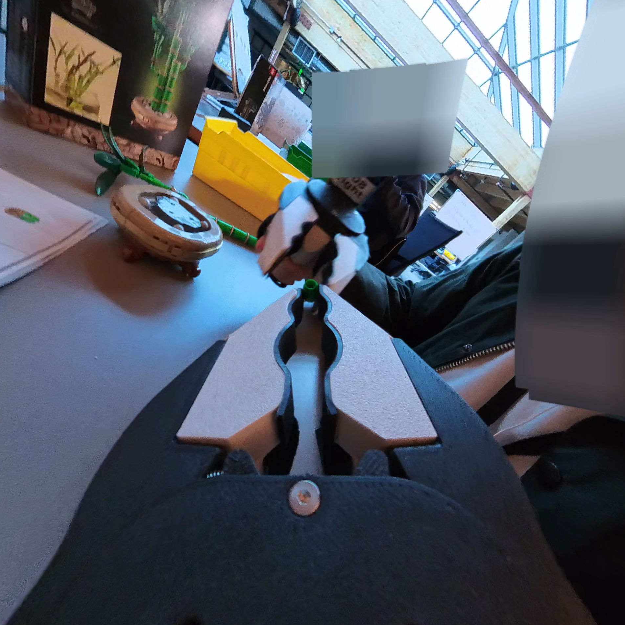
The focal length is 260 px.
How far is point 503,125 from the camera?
4993mm

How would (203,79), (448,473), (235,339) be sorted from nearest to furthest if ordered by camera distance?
(448,473) < (235,339) < (203,79)

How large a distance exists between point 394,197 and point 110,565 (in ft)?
3.40

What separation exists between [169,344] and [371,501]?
216mm

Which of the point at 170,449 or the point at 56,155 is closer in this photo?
the point at 170,449

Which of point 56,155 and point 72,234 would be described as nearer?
point 72,234

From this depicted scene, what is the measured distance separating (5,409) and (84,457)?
46mm

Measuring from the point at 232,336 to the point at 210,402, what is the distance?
0.03m

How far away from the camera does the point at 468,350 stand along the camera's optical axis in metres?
0.31

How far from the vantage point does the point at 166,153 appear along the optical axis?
44.0cm

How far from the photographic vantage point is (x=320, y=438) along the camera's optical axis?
24.5 cm

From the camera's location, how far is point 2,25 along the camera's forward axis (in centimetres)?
147.9

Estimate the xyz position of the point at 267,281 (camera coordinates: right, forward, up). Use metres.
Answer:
(-0.067, 0.399, 0.047)

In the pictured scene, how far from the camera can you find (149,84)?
0.36 m

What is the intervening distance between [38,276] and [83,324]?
5.1 cm

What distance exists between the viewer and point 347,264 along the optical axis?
0.23 m

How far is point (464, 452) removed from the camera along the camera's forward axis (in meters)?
0.06

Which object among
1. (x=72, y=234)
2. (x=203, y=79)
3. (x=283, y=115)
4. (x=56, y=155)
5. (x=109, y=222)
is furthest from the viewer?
(x=283, y=115)

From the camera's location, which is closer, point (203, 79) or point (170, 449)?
point (170, 449)

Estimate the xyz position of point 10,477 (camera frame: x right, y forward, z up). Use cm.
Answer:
(-13.9, 12.1, -7.6)

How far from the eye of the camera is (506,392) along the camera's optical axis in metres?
0.25

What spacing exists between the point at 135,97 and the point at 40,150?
14.1 cm

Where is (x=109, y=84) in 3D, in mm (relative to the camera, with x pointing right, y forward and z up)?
(-254, 332, 285)
